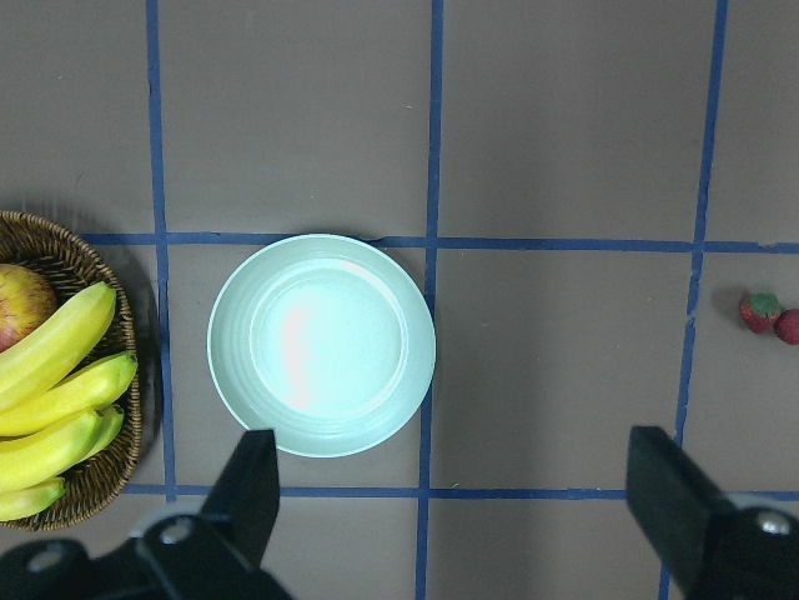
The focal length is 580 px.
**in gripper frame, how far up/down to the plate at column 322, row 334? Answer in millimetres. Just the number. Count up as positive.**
-68

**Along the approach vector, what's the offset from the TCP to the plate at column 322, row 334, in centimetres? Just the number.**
35.3

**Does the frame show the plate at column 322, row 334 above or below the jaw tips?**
above

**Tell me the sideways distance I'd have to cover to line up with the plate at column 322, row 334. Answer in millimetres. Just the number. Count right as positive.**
-97

